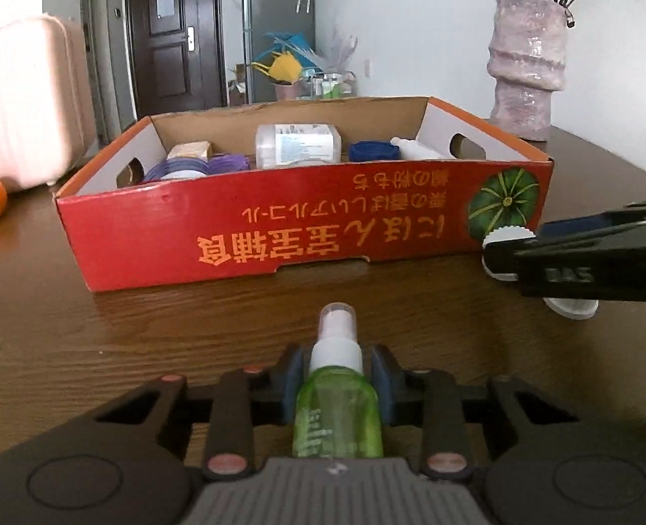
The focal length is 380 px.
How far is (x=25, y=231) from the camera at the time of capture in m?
0.309

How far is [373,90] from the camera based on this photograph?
66.87 inches

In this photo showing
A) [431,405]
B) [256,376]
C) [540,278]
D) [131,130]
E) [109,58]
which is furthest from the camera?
[109,58]

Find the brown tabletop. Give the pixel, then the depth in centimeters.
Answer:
[89, 329], 19.7 centimeters

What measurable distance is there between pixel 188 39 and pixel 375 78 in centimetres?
330.0

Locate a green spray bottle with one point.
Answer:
[336, 410]

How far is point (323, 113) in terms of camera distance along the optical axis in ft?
1.303

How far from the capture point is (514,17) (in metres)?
0.431

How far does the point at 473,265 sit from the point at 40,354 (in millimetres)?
289

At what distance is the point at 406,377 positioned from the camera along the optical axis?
10.6 cm

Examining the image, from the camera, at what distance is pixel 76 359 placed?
177mm

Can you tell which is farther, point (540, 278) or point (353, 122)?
point (353, 122)

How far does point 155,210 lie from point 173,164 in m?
0.150

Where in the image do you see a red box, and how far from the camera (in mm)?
[291, 233], 221 mm

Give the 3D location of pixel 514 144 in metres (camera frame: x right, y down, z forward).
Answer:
(0.151, -0.094, 0.261)

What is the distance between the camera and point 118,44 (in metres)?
3.272

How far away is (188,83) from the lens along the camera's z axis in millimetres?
4025

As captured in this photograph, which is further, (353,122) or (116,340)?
(353,122)

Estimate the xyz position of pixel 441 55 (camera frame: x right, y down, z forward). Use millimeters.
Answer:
(396, -703, 1094)

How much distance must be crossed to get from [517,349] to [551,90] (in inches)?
19.90
